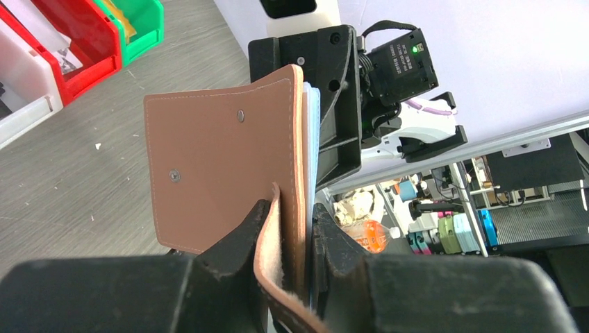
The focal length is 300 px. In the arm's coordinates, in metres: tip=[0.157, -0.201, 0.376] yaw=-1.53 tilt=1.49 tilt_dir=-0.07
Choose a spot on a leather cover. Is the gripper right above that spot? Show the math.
Leather cover: at (232, 155)
Spot straight below the gripper: (30, 286)
Error right in the picture ≈ -0.029 m, ignoring height (the point only appears right of the landing spot because of the viewpoint)
Error up in the picture ≈ 0.018 m
Picture right, in the arm's axes = (cos(yaw), sin(yaw)) = (cos(-1.53), sin(-1.53)) = (0.041, -0.999)
Picture up, in the arm's axes = (-sin(yaw), cos(yaw)) = (0.999, 0.041)
Move = error right × picture right + error up × picture up = -0.029 × (0.041, -0.999) + 0.018 × (0.999, 0.041) = (0.017, 0.030) m
Goal = tip + move = (0.157, -0.201) + (0.017, 0.030) = (0.174, -0.171) m
Length of the move = √(0.017² + 0.030²) = 0.034 m
Lined up (within 0.02 m)? 0.034 ≥ 0.02, so no
